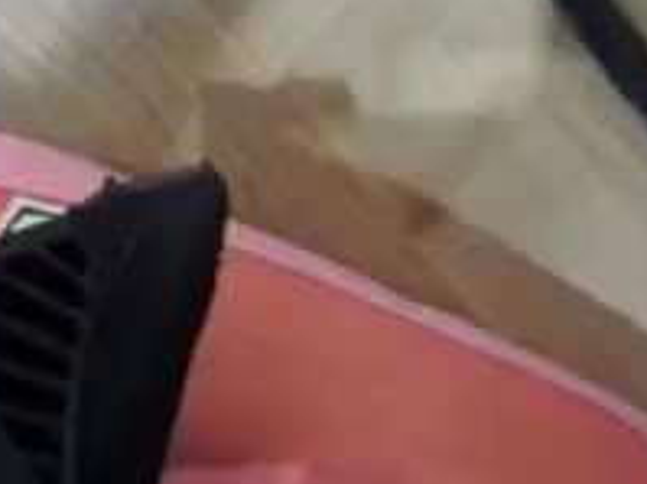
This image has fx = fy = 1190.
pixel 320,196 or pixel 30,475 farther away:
Pixel 320,196
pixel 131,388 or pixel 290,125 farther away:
Pixel 290,125
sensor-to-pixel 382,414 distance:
0.25 meters
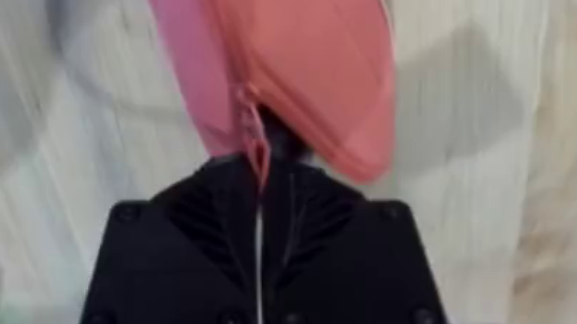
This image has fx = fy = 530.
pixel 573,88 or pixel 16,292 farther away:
Pixel 16,292
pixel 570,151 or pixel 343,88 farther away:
Pixel 570,151
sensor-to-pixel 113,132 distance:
0.30 meters
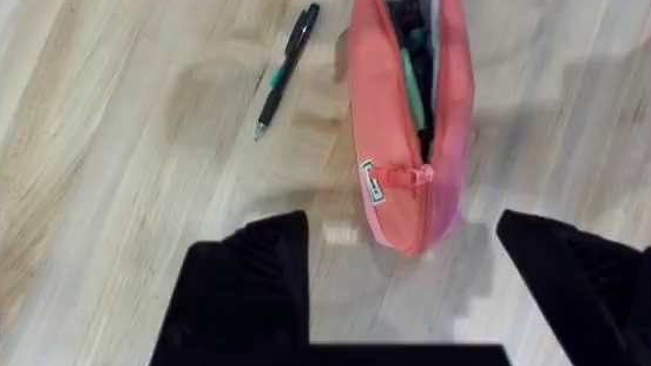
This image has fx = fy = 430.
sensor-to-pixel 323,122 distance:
0.41 meters
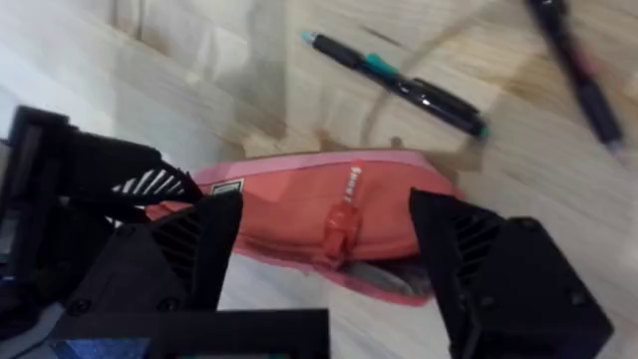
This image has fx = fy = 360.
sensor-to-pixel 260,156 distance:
0.32 meters
